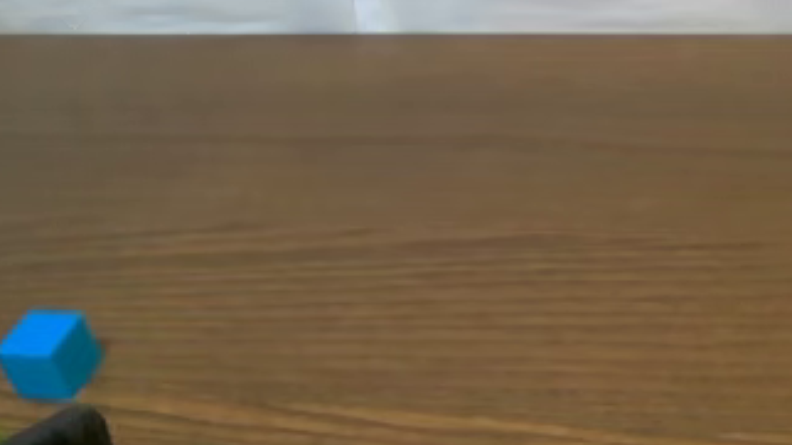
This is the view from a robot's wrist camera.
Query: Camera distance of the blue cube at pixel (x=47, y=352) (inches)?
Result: 13.0
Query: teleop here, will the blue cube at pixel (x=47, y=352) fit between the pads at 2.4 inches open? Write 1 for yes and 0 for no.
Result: 1
